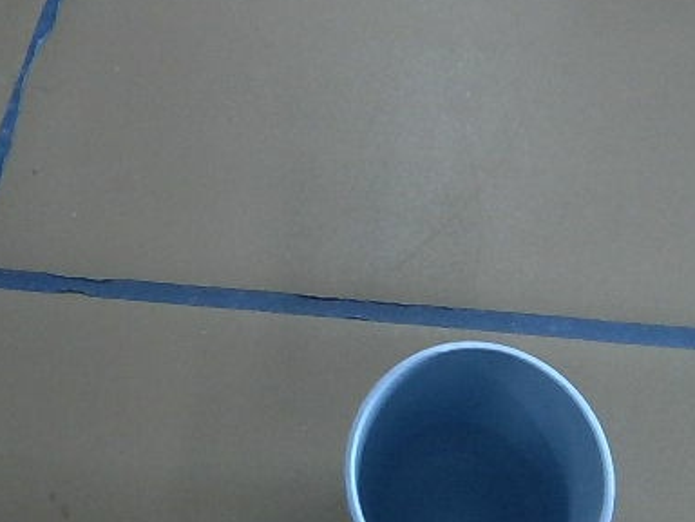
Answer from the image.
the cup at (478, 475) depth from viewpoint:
33.7 cm
